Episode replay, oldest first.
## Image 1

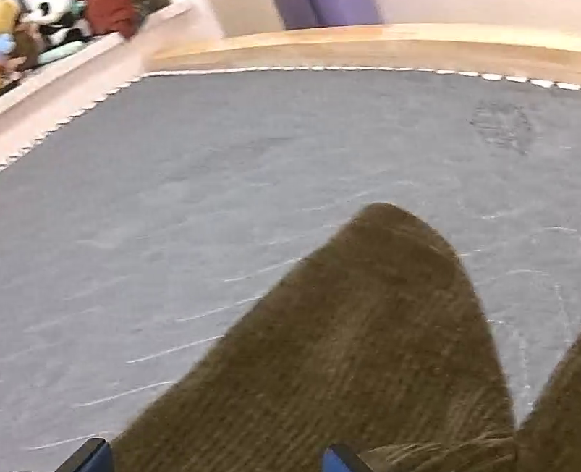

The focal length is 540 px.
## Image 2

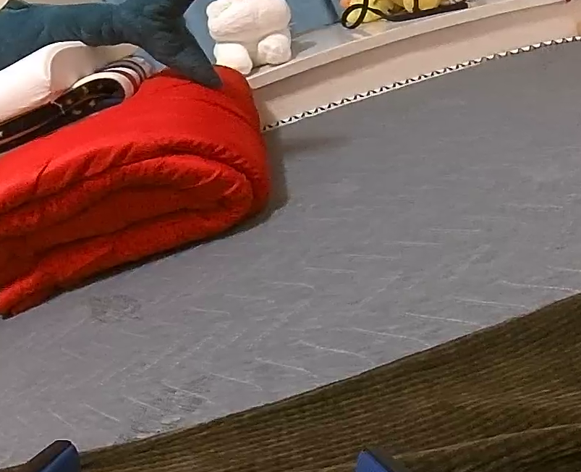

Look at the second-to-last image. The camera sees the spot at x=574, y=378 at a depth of 24.5 centimetres.
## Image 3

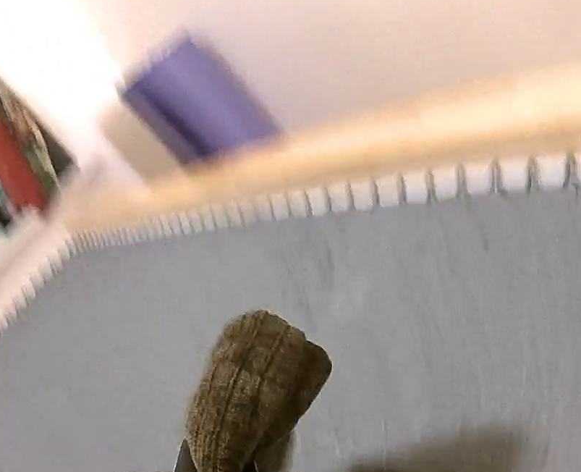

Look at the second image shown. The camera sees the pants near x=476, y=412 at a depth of 37.3 centimetres.
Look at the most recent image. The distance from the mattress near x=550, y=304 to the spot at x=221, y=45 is 95.4 centimetres.
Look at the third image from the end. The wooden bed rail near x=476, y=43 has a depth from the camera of 60.3 centimetres.
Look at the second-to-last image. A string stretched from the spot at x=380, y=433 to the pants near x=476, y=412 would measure 7.7 centimetres.
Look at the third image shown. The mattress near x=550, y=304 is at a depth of 28.6 centimetres.
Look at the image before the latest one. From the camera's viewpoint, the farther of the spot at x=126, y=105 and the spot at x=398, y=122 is the spot at x=398, y=122.
